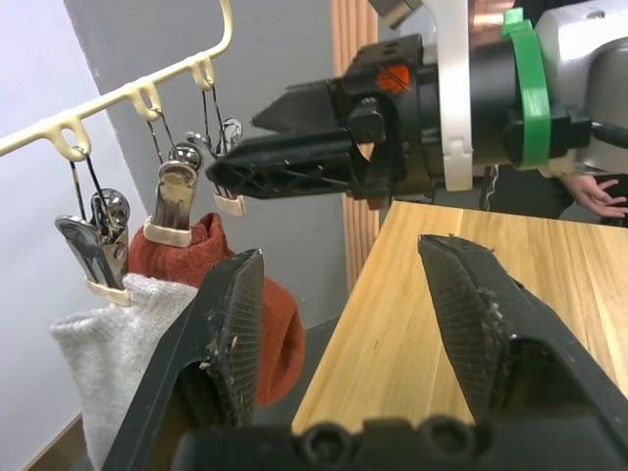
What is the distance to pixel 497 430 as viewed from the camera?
2.10 inches

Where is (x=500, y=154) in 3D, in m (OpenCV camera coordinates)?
(0.067, -0.029, 0.142)

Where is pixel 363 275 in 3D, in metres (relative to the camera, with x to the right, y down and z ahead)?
(0.052, 0.050, 0.459)

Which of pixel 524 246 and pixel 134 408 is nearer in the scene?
pixel 134 408

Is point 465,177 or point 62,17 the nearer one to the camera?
point 465,177

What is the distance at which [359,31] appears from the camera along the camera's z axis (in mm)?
541

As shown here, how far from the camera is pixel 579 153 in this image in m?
0.135

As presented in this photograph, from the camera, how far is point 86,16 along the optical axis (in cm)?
71.3

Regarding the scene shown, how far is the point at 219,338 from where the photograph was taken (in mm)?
67

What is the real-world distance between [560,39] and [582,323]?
0.325 metres

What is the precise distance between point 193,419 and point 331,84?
0.469 feet

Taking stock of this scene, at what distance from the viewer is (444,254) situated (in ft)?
0.294

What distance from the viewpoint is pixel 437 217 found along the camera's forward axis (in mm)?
520

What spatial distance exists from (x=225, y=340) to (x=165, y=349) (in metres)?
0.011

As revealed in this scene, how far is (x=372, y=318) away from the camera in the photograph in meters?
0.401

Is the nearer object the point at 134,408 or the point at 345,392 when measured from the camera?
the point at 134,408

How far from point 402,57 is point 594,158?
2.98 inches

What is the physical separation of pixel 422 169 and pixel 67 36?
33.69 inches

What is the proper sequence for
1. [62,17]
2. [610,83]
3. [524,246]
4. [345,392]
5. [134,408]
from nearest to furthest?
1. [134,408]
2. [610,83]
3. [345,392]
4. [524,246]
5. [62,17]

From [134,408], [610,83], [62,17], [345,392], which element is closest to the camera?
[134,408]

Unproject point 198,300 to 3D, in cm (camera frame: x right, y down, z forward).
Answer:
(-2.4, 1.4, 7.7)

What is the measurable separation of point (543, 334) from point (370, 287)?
14.86 inches

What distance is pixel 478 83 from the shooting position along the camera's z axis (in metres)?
0.133
